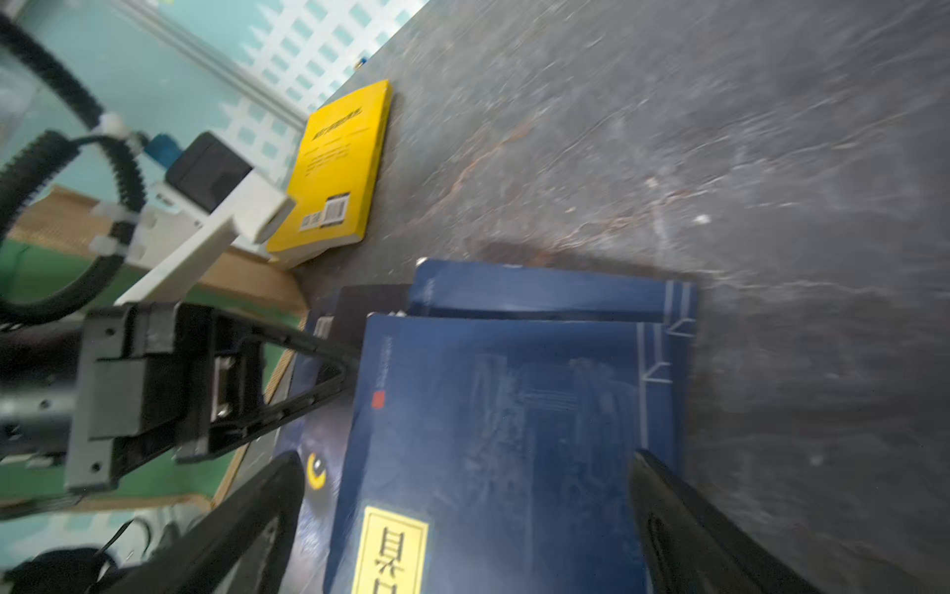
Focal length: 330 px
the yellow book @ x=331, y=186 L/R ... left
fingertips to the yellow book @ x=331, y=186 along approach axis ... 32.8 cm
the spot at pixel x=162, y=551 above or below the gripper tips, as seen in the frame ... below
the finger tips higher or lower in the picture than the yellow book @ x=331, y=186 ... lower
